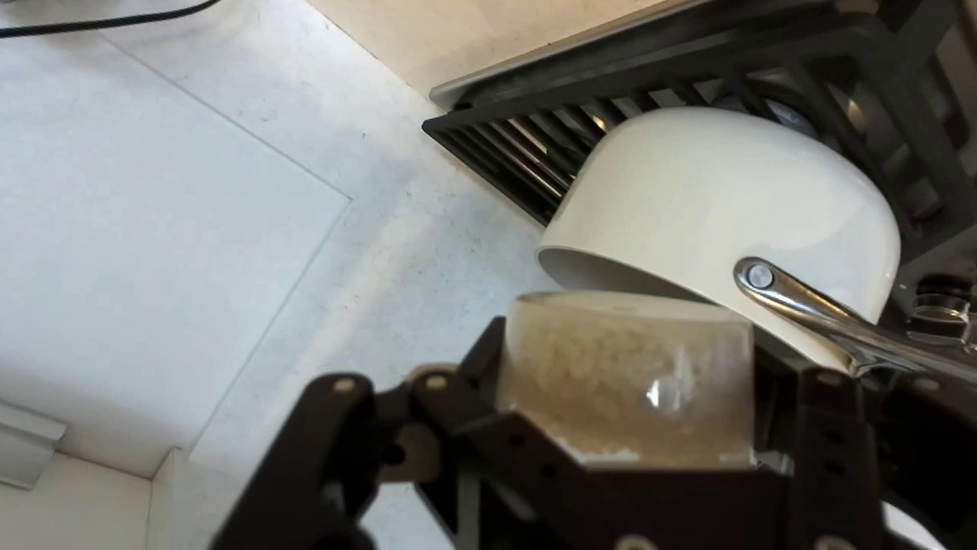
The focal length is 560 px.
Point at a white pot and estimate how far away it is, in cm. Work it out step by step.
Pixel: (707, 189)
Opposite edges: (578, 177), (894, 273)
Apparent size = sqrt((894 - 578)**2 + (273 - 177)**2) = 330 px
Real size ~ 18.1 cm
Distance from the camera = focal length * real size / apparent size = 560 * 18.1 / 330 = 30.7 cm
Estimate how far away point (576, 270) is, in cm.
39.4
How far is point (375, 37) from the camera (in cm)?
61.0
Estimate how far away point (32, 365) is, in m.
0.56
